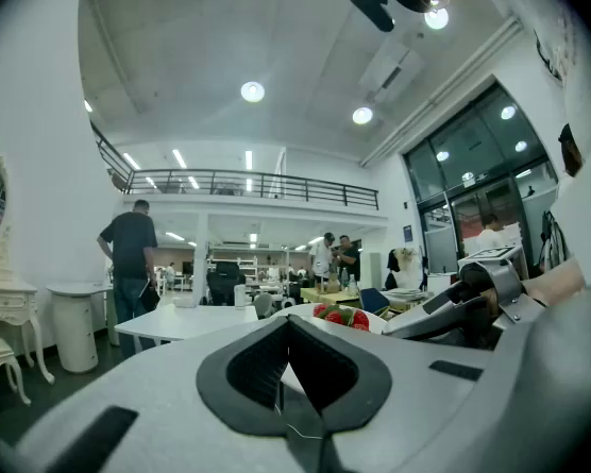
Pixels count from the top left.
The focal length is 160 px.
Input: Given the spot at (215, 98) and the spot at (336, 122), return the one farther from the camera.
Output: the spot at (336, 122)
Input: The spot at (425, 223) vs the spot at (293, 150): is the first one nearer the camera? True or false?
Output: true
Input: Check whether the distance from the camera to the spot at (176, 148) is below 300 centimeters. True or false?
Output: false
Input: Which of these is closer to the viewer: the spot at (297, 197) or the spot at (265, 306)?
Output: the spot at (265, 306)
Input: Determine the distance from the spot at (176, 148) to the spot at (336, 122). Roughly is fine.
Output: about 581 centimeters
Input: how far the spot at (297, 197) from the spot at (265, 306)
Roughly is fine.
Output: about 350 centimeters
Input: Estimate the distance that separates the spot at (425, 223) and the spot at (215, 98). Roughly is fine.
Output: about 702 centimeters
